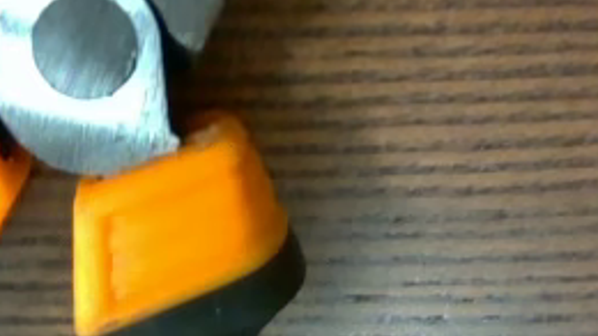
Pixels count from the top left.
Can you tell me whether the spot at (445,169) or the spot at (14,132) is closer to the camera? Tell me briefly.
The spot at (14,132), it seems.
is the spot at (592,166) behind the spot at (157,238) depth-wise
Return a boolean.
True
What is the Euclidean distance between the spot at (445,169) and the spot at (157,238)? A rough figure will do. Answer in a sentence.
The distance is about 4 cm.
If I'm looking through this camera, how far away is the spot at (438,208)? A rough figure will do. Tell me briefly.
8 cm.
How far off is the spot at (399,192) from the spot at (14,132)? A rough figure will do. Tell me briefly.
Roughly 4 cm in a straight line.
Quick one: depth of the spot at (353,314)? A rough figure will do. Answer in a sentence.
The camera is 9 cm from the spot at (353,314).
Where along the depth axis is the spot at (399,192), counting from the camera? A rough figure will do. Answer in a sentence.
I'd say 8 cm.
